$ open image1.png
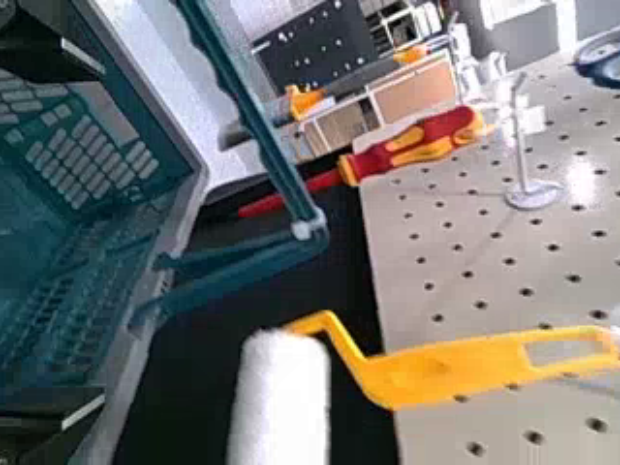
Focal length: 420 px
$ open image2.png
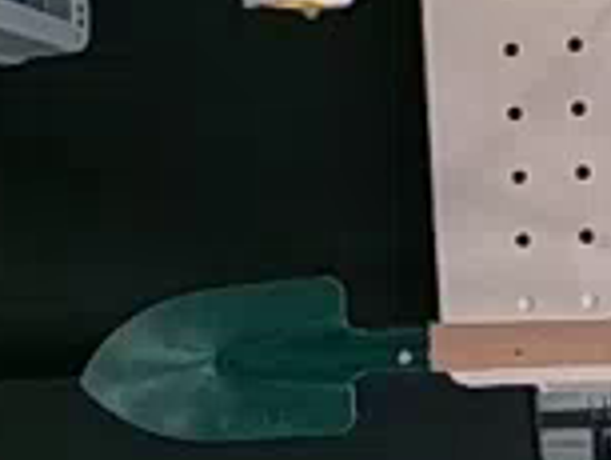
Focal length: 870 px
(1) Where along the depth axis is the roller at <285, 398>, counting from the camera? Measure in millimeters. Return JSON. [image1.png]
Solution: {"estimate_mm": 179}
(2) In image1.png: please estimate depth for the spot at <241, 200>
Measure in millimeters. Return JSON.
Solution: {"estimate_mm": 530}
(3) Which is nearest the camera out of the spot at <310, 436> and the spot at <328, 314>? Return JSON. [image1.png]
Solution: {"estimate": "spot at <310, 436>"}
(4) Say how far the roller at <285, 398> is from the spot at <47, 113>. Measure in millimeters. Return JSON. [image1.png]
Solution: {"estimate_mm": 313}
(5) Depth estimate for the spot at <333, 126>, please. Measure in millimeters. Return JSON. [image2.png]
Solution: {"estimate_mm": 428}
